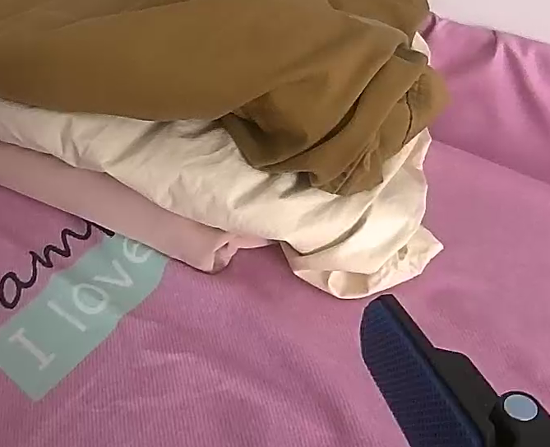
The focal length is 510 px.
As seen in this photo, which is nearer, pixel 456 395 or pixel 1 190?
pixel 456 395

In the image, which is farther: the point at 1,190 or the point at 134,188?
the point at 1,190

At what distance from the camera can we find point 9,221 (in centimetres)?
27.1

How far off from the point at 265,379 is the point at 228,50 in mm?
137

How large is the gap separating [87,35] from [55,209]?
0.113m

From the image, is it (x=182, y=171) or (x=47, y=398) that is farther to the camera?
(x=182, y=171)

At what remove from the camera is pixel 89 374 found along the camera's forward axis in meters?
0.202

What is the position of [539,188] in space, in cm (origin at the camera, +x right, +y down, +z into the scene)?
(18.1, -1.7, 30.9)

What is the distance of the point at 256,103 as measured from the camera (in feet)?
0.668

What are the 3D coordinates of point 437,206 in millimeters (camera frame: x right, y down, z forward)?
(99, -8, 296)

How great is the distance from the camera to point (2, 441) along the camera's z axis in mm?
170

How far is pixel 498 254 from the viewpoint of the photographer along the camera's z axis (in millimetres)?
267

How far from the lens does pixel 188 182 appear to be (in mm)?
226

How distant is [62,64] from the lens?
8.67 inches

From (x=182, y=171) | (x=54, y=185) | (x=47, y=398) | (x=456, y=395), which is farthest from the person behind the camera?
(x=54, y=185)

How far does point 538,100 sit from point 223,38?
25.8cm

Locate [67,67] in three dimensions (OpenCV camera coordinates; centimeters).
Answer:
(-9.8, -7.5, 22.0)

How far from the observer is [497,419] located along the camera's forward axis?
77 mm

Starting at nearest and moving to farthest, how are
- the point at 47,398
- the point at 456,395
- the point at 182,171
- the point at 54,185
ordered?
the point at 456,395 → the point at 47,398 → the point at 182,171 → the point at 54,185

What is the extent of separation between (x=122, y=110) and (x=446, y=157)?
0.222 metres

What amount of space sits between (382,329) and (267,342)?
119 millimetres

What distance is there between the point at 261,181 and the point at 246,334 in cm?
6.9

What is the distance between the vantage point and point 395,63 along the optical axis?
0.208m
